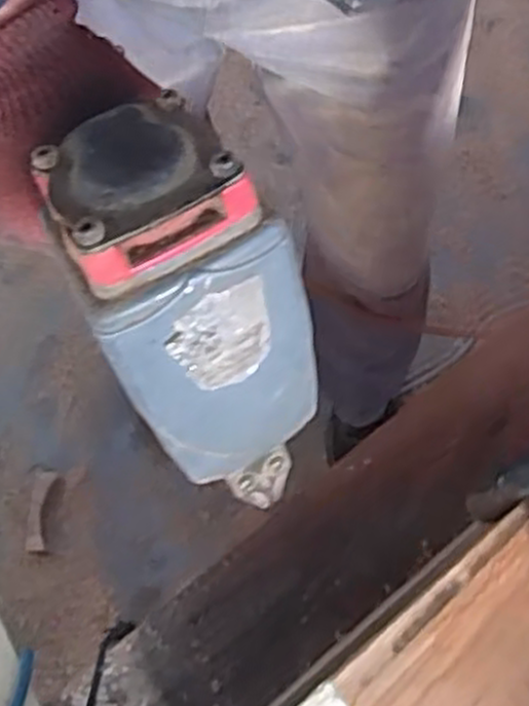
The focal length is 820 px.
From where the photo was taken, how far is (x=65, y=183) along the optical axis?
274mm

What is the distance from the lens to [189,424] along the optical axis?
0.32 m

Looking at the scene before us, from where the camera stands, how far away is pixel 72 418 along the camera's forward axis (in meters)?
1.26

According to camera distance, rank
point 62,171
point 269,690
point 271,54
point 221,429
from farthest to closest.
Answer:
point 269,690, point 271,54, point 221,429, point 62,171

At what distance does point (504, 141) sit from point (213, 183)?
50.12 inches

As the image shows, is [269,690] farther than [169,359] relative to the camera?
Yes

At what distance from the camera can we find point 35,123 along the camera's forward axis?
1.089 feet

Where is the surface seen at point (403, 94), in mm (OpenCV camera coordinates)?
(109, -204, 621)

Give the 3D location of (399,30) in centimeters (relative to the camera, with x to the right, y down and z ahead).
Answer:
(9.8, -23.5, 56.7)

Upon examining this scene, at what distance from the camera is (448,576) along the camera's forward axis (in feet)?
1.44

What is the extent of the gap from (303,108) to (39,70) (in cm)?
38.4

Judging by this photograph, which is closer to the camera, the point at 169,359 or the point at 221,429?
the point at 169,359

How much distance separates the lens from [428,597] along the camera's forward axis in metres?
0.44

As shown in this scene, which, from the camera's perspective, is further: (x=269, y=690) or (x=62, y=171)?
(x=269, y=690)

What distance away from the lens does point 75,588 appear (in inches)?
47.58

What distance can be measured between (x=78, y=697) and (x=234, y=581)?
136 millimetres

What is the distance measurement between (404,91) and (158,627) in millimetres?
449

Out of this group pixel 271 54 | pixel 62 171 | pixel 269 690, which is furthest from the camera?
pixel 269 690

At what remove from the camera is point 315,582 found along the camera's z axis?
0.69 m

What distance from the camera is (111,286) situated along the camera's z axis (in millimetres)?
266

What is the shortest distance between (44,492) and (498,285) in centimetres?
75.2

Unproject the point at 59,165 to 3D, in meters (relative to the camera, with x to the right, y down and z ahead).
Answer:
(-0.071, -0.065, 0.279)

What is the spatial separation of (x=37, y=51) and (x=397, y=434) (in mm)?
468
